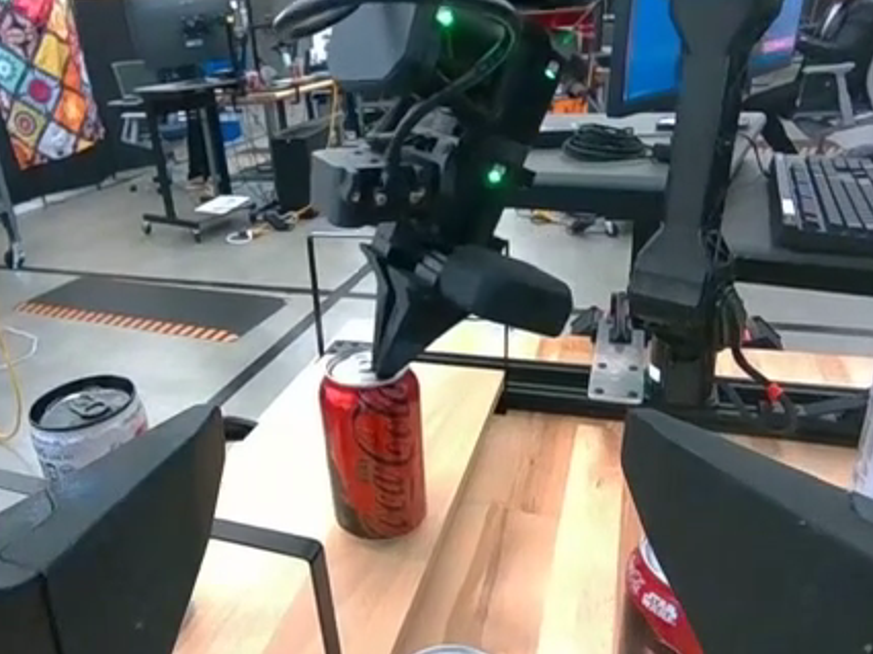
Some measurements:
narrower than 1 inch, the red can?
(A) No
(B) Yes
A
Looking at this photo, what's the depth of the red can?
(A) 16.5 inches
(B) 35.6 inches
A
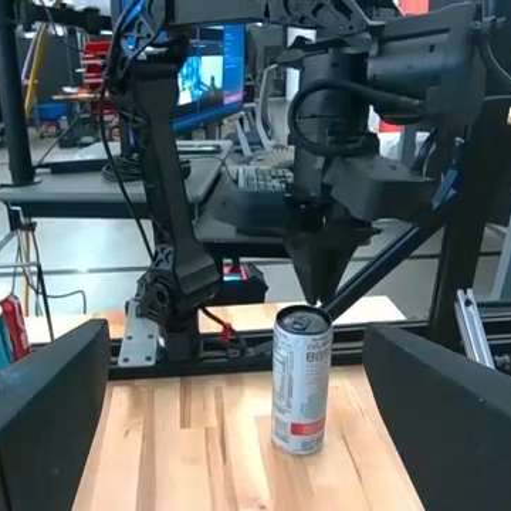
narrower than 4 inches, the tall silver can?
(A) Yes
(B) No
A
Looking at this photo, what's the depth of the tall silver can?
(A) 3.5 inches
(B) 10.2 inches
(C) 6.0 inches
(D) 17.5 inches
D
